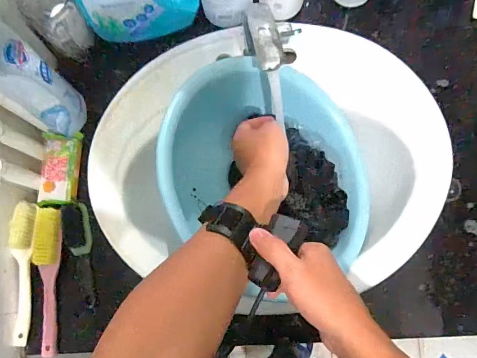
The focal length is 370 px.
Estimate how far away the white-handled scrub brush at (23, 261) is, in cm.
55.5
